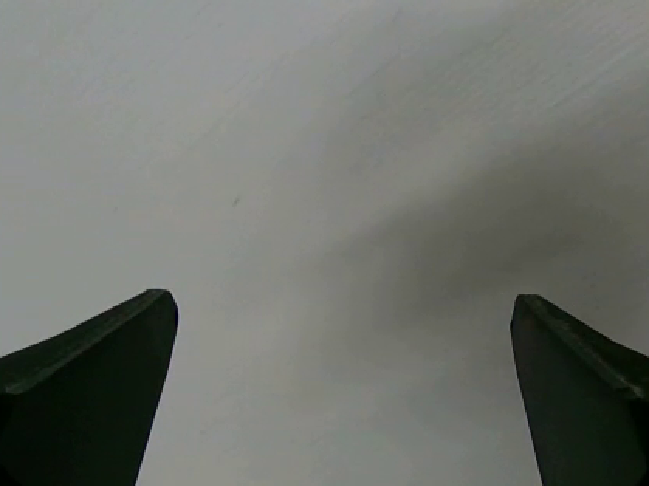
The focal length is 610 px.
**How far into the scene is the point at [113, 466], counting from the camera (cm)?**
That's 12.0cm.

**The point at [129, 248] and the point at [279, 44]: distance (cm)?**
Estimated: 12.4cm.

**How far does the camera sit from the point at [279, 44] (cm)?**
It's 22.5cm away.

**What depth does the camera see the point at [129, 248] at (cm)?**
It's roughly 28.9cm from the lens.

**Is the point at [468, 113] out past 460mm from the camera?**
No

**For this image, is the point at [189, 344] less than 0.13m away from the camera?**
No

